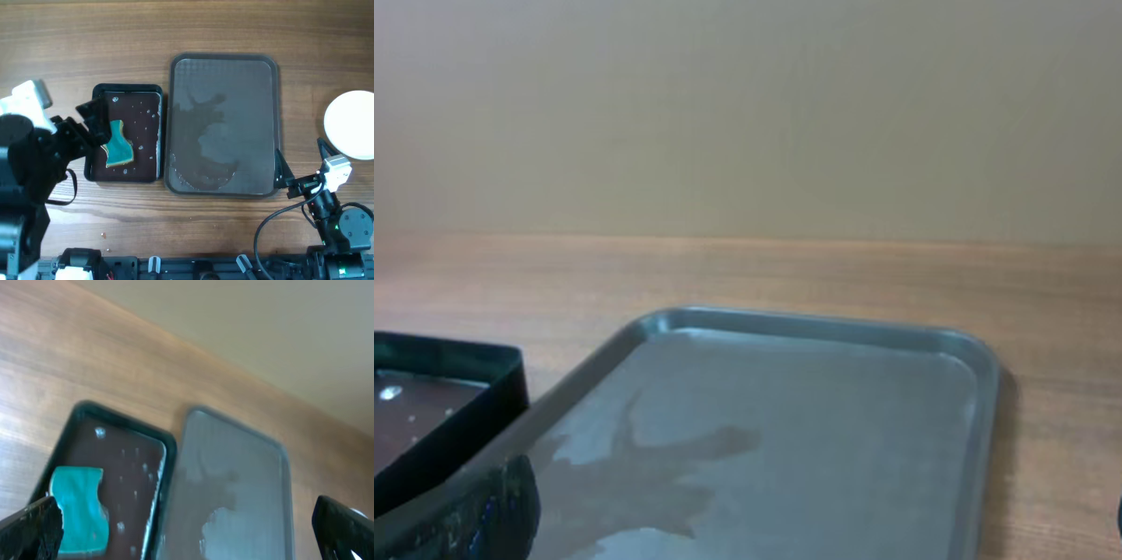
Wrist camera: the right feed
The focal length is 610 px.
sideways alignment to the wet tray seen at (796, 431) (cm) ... 2.2 to the left
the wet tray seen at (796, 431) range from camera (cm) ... 38.3
